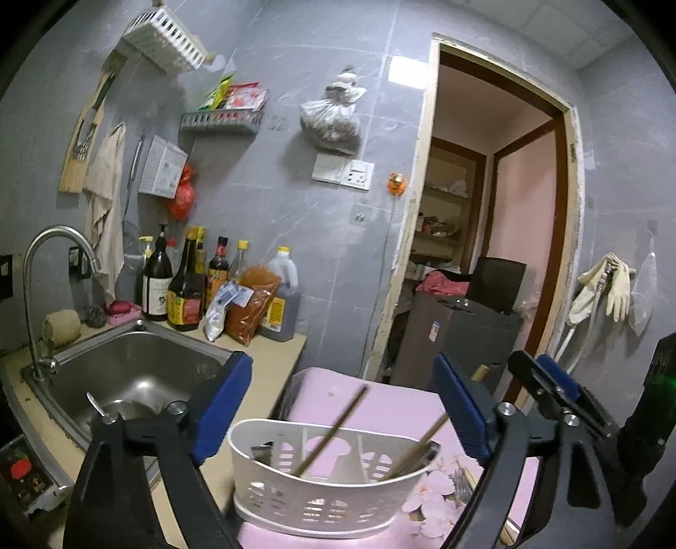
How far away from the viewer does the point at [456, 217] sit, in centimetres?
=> 200.3
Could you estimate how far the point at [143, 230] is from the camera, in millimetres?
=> 593
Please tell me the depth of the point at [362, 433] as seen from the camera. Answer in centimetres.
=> 23.4
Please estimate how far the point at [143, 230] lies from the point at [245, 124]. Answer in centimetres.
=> 43.1
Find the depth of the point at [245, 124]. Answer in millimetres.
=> 604
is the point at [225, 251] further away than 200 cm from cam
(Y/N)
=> N
